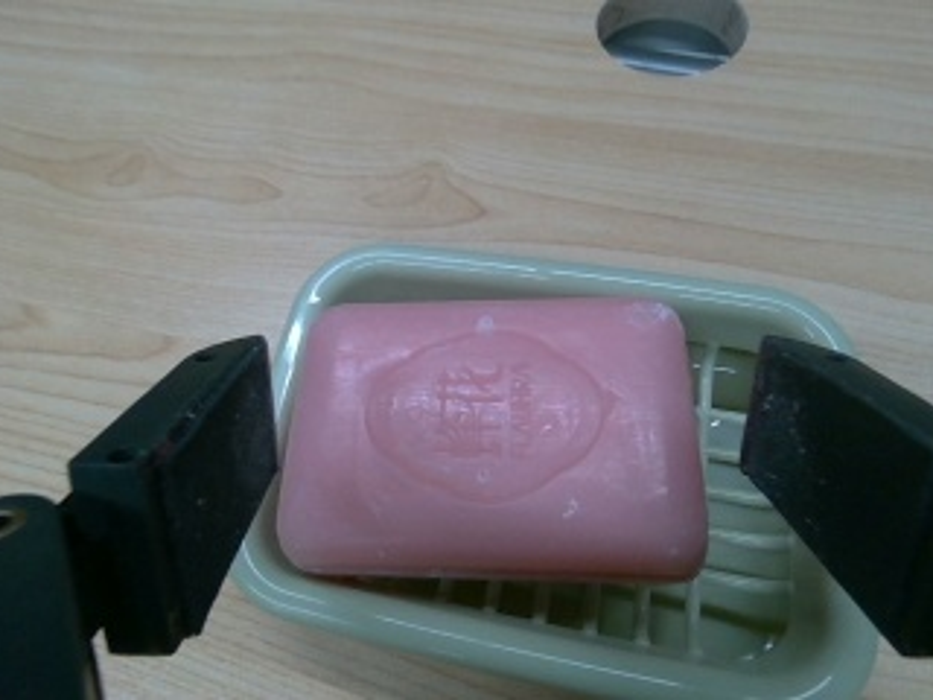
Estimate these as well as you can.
If the gripper is at the image centre, which way, right or left, must it move in the image to get away from the green soap dish near (747, 634)?
left

After a vertical flip (top swapped with bottom), which half of the image would the part of the green soap dish near (747, 634) be in, left or right?
right

